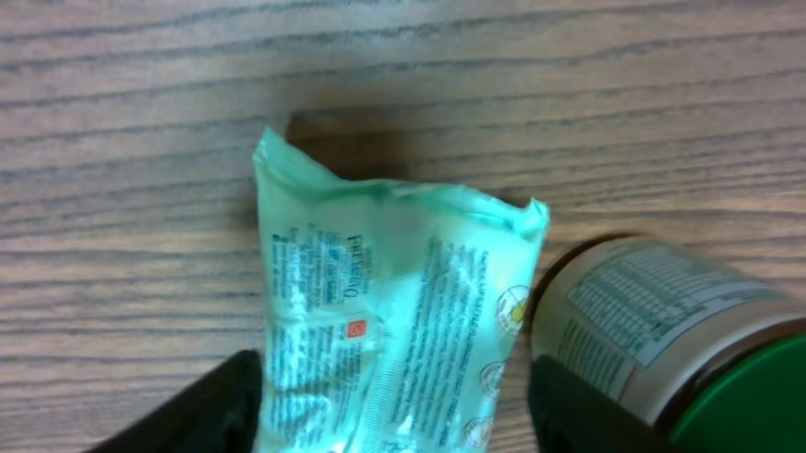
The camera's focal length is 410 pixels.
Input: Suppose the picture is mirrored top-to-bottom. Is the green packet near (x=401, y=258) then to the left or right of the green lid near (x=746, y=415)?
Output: left
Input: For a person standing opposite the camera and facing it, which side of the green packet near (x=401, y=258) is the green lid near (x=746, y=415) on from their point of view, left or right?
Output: left
